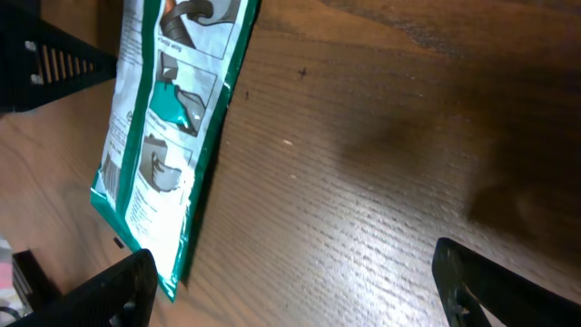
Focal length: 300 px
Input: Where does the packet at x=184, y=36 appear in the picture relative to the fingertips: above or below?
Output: above
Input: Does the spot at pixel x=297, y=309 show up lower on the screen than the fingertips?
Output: yes
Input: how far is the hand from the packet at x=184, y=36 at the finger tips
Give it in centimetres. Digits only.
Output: 14.3
